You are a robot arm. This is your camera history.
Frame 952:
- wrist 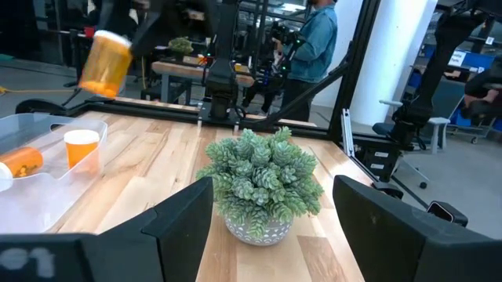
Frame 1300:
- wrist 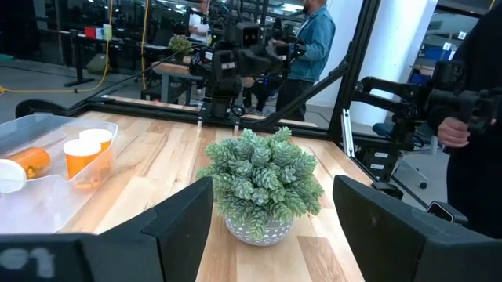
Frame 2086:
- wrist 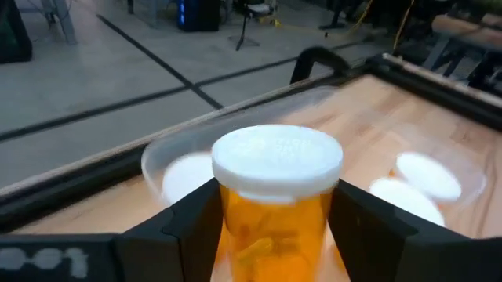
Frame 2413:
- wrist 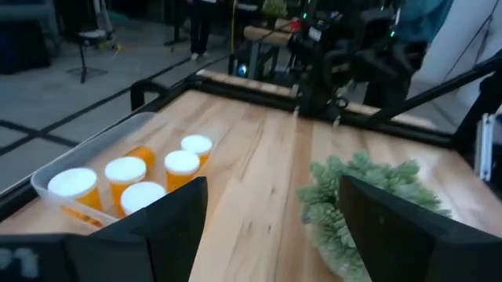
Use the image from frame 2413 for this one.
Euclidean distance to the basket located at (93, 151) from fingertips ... 16 inches.
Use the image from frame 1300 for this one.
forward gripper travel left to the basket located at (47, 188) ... 6 inches.
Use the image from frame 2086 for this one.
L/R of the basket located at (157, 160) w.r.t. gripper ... Left.
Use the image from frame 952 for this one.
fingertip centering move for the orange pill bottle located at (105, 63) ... Left: 7 inches, up: 2 inches.
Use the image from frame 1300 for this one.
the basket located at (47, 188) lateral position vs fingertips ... Left: 9 inches.
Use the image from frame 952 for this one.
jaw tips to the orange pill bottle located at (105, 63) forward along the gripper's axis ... 7 inches.
